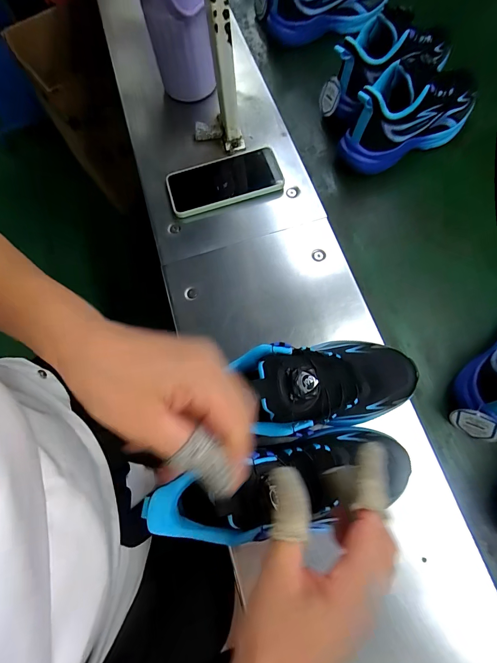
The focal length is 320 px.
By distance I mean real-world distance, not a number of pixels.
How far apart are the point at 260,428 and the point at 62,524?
0.506ft

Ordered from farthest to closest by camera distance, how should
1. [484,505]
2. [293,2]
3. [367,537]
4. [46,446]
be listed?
1. [293,2]
2. [484,505]
3. [46,446]
4. [367,537]

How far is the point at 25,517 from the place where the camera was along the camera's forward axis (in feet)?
0.539

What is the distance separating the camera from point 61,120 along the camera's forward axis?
968 mm

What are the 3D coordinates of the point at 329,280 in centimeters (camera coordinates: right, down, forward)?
(10.5, -6.6, 42.0)

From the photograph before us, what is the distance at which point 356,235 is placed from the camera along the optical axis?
1.505ft

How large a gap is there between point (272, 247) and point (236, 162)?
158 millimetres

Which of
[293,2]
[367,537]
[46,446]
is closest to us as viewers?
[367,537]

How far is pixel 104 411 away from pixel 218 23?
42.7 cm

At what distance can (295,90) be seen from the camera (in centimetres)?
59.5

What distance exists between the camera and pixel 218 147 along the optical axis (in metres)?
0.506

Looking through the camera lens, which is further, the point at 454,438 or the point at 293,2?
the point at 293,2

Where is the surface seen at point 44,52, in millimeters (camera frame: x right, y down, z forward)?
(-534, -729, 850)

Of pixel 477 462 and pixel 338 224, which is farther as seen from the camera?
pixel 338 224

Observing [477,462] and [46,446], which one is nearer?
[46,446]

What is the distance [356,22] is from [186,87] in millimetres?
327

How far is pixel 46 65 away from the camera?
858 mm

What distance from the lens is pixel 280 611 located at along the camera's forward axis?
17.8cm

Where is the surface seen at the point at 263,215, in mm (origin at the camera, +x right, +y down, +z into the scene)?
(21, -163, 457)

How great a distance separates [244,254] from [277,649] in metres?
0.381

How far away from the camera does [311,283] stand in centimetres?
42.2

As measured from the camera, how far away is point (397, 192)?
0.472m

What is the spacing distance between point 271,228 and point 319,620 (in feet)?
1.329
